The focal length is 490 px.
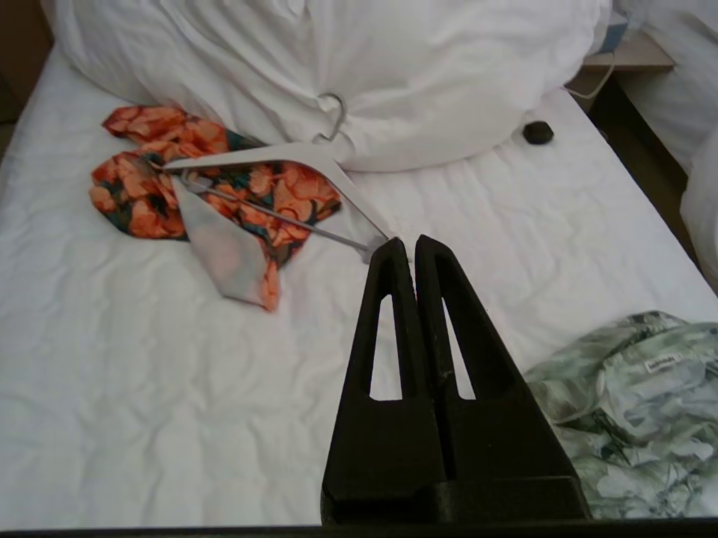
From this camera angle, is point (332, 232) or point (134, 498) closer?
point (134, 498)

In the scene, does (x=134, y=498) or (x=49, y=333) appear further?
(x=49, y=333)

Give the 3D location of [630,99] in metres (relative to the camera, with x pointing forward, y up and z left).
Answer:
(1.609, 0.570, -0.912)

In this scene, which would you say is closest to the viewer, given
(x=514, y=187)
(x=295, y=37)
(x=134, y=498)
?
(x=134, y=498)

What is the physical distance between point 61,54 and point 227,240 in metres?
0.672

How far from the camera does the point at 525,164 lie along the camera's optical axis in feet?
3.119

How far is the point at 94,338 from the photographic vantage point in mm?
657

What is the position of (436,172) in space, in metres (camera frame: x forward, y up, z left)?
(0.921, 0.182, -0.147)

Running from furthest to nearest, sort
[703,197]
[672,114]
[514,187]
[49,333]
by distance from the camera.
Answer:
1. [672,114]
2. [703,197]
3. [514,187]
4. [49,333]

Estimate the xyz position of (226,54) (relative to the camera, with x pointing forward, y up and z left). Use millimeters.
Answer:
(823, 363, 223)

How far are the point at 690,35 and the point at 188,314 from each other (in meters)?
1.585

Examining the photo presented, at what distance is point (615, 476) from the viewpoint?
526 millimetres

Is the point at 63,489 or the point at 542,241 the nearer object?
the point at 63,489

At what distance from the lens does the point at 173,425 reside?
1.934 feet

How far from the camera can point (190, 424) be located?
1.943ft

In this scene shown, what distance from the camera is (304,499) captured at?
0.540 metres

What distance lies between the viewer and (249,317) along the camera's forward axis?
696 mm

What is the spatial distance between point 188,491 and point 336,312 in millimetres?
299

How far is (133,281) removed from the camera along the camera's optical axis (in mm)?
720

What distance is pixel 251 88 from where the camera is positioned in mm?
825

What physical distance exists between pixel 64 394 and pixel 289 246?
36.3 centimetres

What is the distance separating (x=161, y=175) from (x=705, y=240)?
122.5 centimetres

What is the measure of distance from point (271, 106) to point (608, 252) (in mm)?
623
